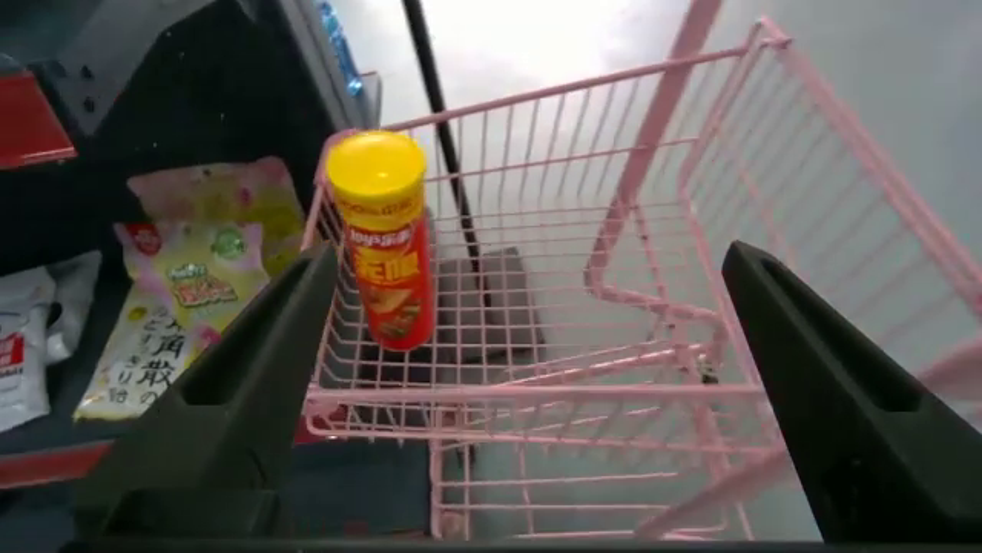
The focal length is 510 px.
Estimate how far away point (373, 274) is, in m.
0.41
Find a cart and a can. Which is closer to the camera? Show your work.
Cart: pixel (639, 166), depth ≈ 62.6 cm
Can: pixel (376, 160), depth ≈ 35.3 cm
Comparison: 35.3 < 62.6
Closer: can
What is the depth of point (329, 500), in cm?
91.9
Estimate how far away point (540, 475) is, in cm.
98.3
